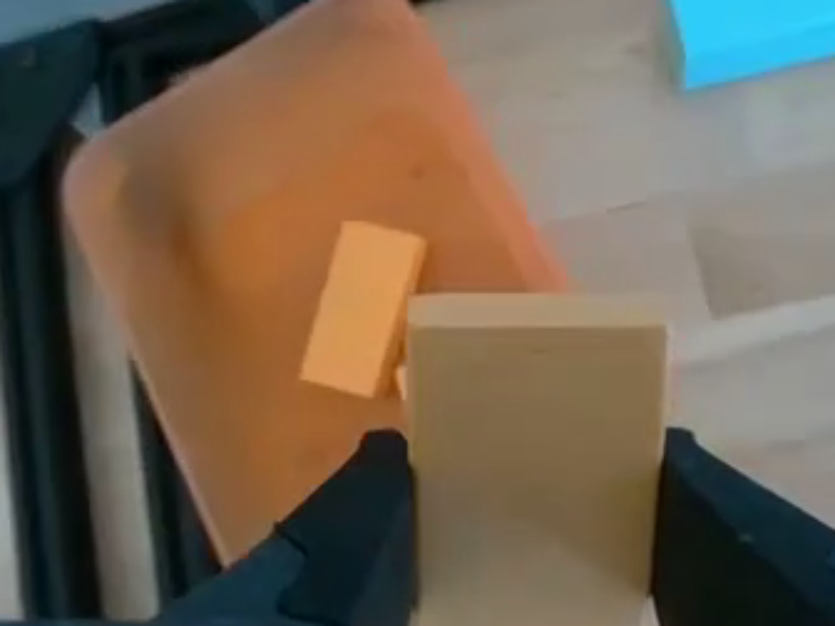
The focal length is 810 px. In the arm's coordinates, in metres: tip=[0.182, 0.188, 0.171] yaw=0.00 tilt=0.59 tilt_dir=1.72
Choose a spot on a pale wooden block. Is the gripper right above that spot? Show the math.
Pale wooden block: at (535, 515)
Spot straight below the gripper: (528, 480)
Gap right in the picture: about 0.001 m
Gap up in the picture: about -0.005 m
Picture right, in the arm's axes = (cos(yaw), sin(yaw)) = (cos(0.00), sin(0.00)) = (1.000, 0.000)
Picture up, in the arm's axes = (-sin(yaw), cos(yaw)) = (0.000, 1.000)
Move = gap right * picture right + gap up * picture up = 0.001 * (1.000, 0.000) + (-0.005) * (0.000, 1.000) = (0.001, -0.005) m
New position = tip + move = (0.182, 0.188) + (0.001, -0.005) = (0.183, 0.183) m
Length of the move = sqrt(0.001^2 + (-0.005)^2) = 0.005 m
Lined up (within 0.02 m)? 0.005 < 0.02, so yes
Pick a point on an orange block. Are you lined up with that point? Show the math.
Orange block: at (361, 306)
Spot straight below the gripper: (528, 480)
Gap right in the picture: about -0.060 m
Gap up in the picture: about 0.072 m
Picture right, in the arm's axes = (cos(yaw), sin(yaw)) = (cos(0.00), sin(0.00)) = (1.000, 0.000)
Picture up, in the arm's axes = (-sin(yaw), cos(yaw)) = (0.000, 1.000)
Move = gap right * picture right + gap up * picture up = -0.060 * (1.000, 0.000) + 0.072 * (0.000, 1.000) = (-0.060, 0.072) m
New position = tip + move = (0.182, 0.188) + (-0.060, 0.072) = (0.122, 0.260) m
Length of the move = sqrt((-0.060)^2 + 0.072^2) = 0.094 m
Lined up (within 0.02 m)? 0.094 >= 0.02, so no
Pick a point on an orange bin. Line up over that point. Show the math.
Orange bin: at (277, 209)
Spot straight below the gripper: (528, 480)
Gap right in the picture: about -0.098 m
Gap up in the picture: about 0.117 m
Picture right, in the arm's axes = (cos(yaw), sin(yaw)) = (cos(0.00), sin(0.00)) = (1.000, 0.000)
Picture up, in the arm's axes = (-sin(yaw), cos(yaw)) = (0.000, 1.000)
Move = gap right * picture right + gap up * picture up = -0.098 * (1.000, 0.000) + 0.117 * (0.000, 1.000) = (-0.098, 0.117) m
New position = tip + move = (0.182, 0.188) + (-0.098, 0.117) = (0.084, 0.305) m
Length of the move = sqrt((-0.098)^2 + 0.117^2) = 0.153 m
Lined up before the move (within 0.02 m)? 0.153 >= 0.02, so no
